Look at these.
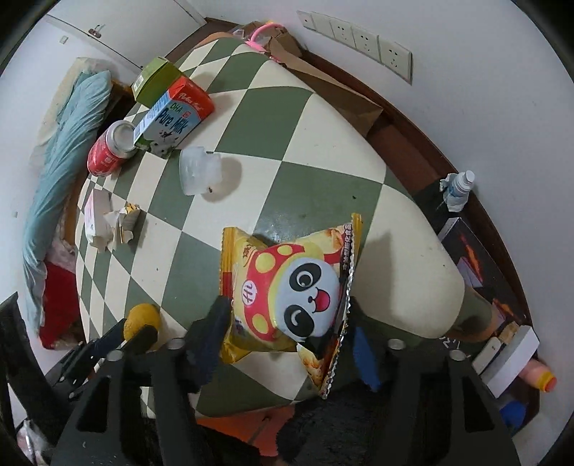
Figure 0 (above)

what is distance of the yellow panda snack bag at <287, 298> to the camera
About 9.1 cm from the camera.
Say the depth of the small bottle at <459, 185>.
Looks like 34.2 cm.
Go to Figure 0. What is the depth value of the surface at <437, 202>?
Maybe 45.9 cm.
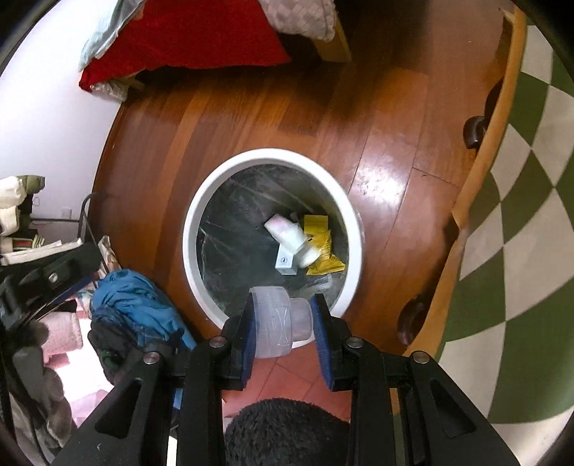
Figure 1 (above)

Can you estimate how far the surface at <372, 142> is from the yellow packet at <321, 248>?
26.6 cm or so.
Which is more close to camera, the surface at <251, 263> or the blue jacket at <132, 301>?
Pretty sure it's the surface at <251, 263>.
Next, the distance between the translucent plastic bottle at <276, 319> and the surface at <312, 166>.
Around 15.2 cm.
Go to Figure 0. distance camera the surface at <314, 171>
The surface at <314, 171> sits about 14.5 cm away.
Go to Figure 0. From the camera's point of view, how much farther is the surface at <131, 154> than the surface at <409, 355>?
Around 18.1 cm deeper.
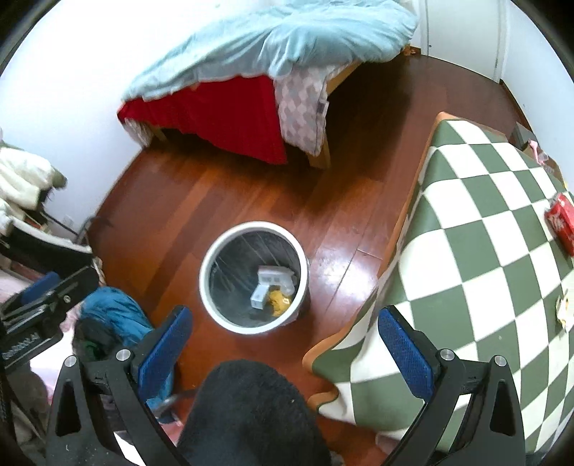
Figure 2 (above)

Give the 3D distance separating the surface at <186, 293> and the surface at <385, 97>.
approx 145.1 cm
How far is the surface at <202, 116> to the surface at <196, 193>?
Around 37.8 cm.
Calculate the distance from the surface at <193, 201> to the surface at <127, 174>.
Looks like 92.8 cm.
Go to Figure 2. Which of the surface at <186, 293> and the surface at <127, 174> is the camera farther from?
The surface at <127, 174>, it's more distant.
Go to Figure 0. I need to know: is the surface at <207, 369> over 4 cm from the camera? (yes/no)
yes
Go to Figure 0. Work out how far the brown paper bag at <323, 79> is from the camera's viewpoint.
Its depth is about 38.4 cm.
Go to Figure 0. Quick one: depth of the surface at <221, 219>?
It's 16.8 cm away.
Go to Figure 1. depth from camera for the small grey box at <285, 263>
The small grey box at <285, 263> sits about 41.3 cm away.
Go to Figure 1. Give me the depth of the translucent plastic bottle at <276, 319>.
12.2 cm.
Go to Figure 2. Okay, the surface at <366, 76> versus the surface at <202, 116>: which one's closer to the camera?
That would be the surface at <202, 116>.
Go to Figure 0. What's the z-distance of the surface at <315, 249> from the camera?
It's about 9.8 cm away.
